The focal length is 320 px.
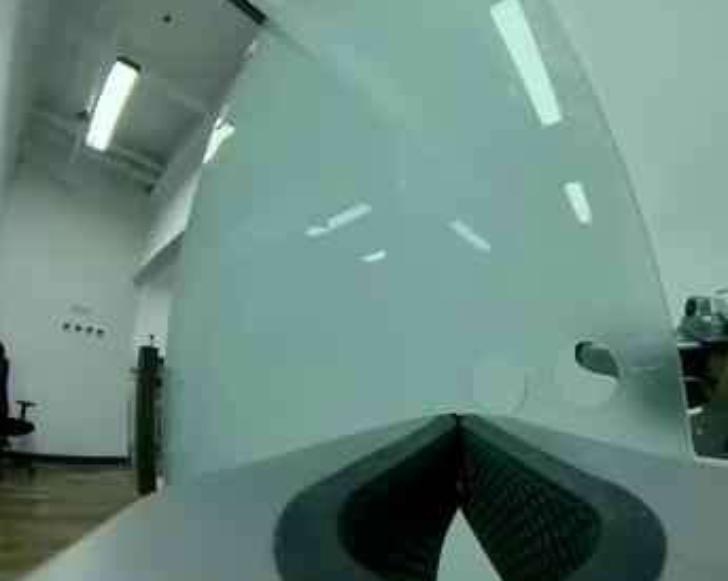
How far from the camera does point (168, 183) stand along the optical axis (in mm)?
3158

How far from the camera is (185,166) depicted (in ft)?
9.292

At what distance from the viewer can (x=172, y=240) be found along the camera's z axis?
2.521 metres

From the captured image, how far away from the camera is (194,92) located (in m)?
2.575

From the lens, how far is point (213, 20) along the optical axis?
199.4 cm

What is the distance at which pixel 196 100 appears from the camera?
2657 mm
